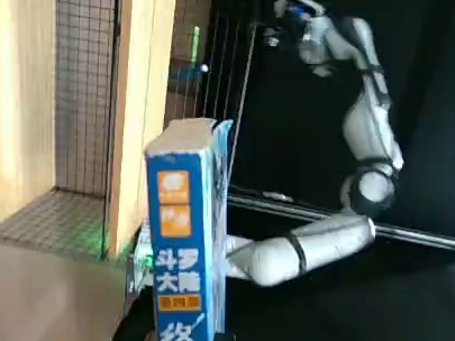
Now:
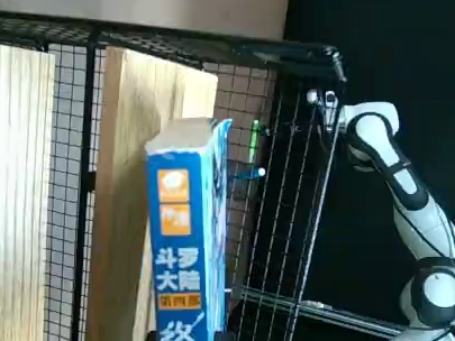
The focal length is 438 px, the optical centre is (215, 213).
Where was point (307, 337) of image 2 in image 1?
[247, 223]
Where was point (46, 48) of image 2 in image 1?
out of view
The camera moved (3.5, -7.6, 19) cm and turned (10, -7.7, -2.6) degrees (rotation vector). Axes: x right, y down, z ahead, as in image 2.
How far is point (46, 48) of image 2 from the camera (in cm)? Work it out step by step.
Match in image 1: out of view, so can't triangulate
Estimated depth ≈ 36.2 cm
